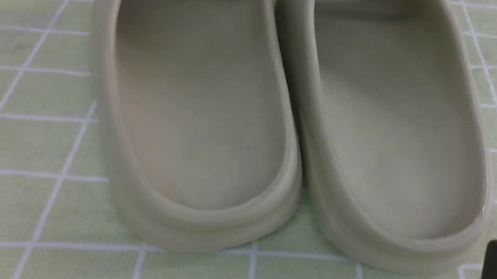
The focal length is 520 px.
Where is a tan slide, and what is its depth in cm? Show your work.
Pixel: (201, 154)
Edges: (99, 109), (284, 78)
Size in pixels = sqrt((284 - 99)^2 + (109 - 78)^2) = 188 px
True size: about 8.7 cm
Distance = focal length * true size / size in pixels = 520 * 8.7 / 188 = 24.1 cm
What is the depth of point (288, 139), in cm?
23.9
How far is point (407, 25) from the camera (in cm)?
32.3
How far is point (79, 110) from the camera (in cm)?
28.3
